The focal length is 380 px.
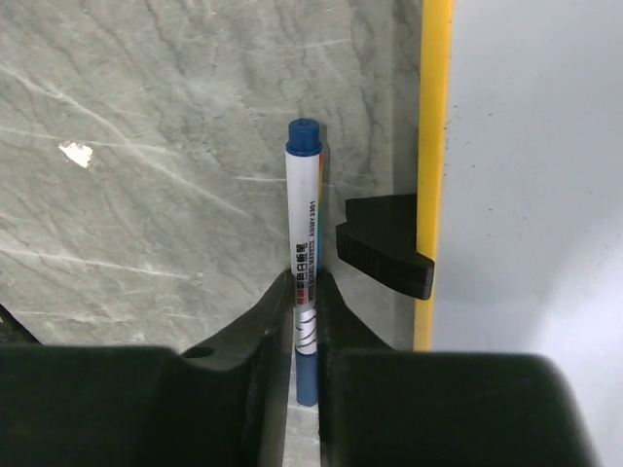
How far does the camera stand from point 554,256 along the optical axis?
0.086 m

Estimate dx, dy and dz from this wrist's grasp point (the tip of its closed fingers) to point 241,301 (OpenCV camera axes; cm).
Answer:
(-2.7, 1.0, 0.8)

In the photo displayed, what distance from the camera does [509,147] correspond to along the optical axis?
0.259 feet

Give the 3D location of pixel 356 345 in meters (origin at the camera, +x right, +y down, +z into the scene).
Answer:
(0.008, 0.024, 0.080)

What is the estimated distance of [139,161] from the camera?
0.119 metres

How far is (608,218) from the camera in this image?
0.075 metres

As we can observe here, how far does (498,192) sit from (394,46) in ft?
0.151

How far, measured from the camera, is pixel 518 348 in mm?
106

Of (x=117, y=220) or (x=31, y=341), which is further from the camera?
(x=31, y=341)

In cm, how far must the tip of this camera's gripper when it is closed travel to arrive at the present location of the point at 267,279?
1.5

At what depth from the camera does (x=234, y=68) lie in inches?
4.02

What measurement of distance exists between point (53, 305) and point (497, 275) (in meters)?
0.173

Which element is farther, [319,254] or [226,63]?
[319,254]

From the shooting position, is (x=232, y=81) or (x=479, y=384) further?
(x=232, y=81)

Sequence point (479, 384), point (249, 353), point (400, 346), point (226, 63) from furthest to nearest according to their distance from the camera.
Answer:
point (400, 346), point (226, 63), point (249, 353), point (479, 384)

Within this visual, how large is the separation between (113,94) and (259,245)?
66mm

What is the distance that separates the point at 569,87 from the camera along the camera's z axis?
67 mm

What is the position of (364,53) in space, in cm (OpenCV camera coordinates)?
(1.2, -4.7, 9.9)

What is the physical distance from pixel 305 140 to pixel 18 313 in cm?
15.3

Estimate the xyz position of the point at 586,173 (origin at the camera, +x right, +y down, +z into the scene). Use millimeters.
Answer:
(52, -11, 73)

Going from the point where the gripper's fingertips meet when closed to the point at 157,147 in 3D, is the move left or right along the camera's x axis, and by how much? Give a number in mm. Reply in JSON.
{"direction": "left", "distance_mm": 44}

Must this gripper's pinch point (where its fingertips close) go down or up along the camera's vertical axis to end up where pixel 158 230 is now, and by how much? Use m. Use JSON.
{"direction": "up", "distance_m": 0.019}

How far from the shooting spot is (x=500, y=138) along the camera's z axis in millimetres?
79

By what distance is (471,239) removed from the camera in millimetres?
97

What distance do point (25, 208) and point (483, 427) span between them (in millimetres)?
154

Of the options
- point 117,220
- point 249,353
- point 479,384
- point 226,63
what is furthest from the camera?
point 117,220

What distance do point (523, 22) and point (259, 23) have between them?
2.39 inches
